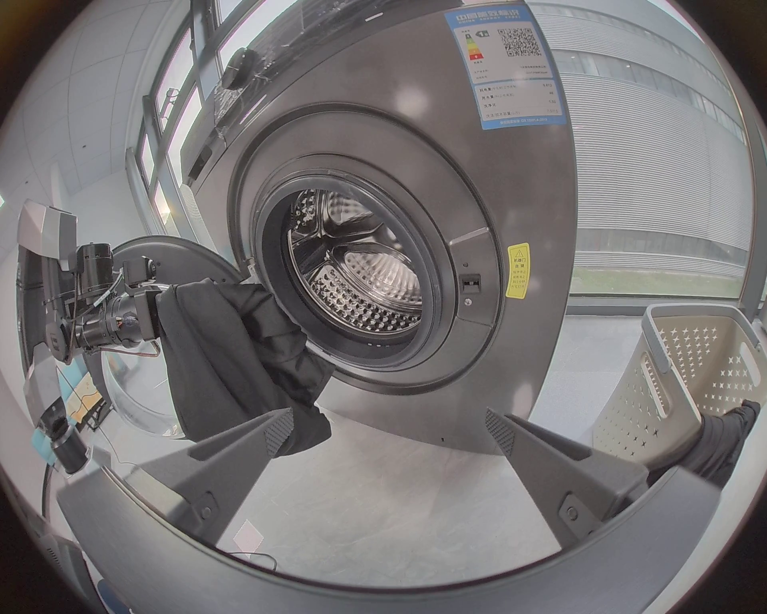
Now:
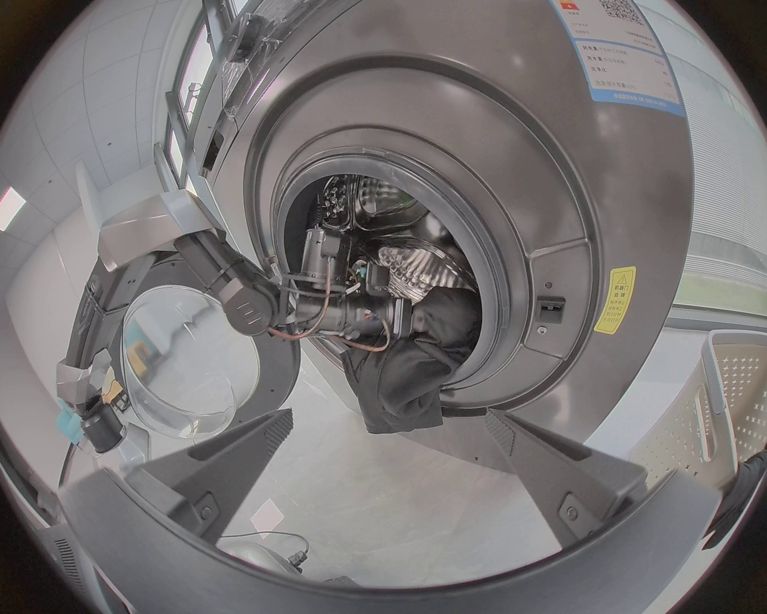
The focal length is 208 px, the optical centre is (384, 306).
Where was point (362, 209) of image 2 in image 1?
[329, 218]
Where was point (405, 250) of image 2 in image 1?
[369, 255]
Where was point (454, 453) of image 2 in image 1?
[423, 438]
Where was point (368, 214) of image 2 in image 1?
[335, 223]
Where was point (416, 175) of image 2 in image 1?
[364, 190]
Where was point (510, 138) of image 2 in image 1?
[426, 162]
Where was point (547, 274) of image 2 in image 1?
[463, 256]
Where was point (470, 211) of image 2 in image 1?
[403, 215]
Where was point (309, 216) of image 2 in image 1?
[283, 224]
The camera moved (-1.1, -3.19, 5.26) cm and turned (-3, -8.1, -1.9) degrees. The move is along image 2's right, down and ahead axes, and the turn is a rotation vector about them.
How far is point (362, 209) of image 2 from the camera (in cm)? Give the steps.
In image 1: (329, 218)
Lens distortion: small
Corrected for the turn = (329, 218) rotated by (3, 8.1, 1.9) degrees = (362, 206)
Shift in y = 206 - 209 = -3 px, too small to triangulate
Estimated depth ≈ 53.1 cm
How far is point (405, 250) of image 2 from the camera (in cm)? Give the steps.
In image 1: (369, 255)
Lens distortion: small
Corrected for the turn = (369, 255) rotated by (3, 8.1, 1.9) degrees = (400, 243)
Shift in y = 243 - 250 = -7 px, too small to triangulate
Estimated depth ≈ 53.5 cm
